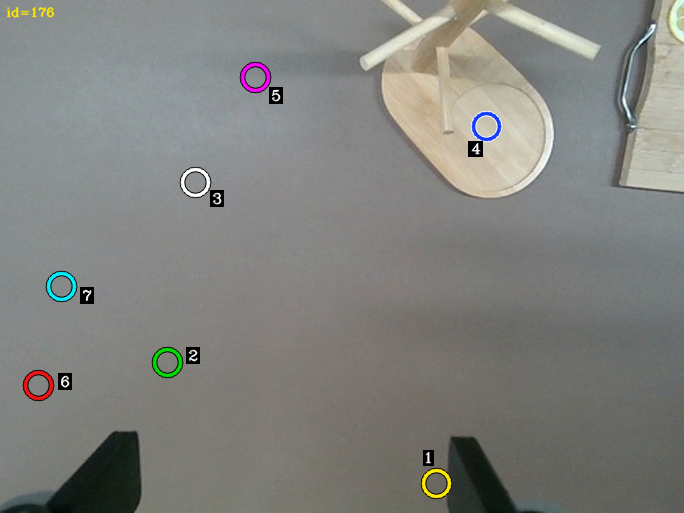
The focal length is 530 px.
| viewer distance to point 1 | 68.4 cm |
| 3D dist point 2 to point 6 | 17.4 cm |
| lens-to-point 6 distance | 66.1 cm |
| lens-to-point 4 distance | 59.5 cm |
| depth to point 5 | 59.6 cm |
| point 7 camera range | 63.8 cm |
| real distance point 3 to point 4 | 34.1 cm |
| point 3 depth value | 61.6 cm |
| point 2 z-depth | 65.6 cm |
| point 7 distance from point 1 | 54.2 cm |
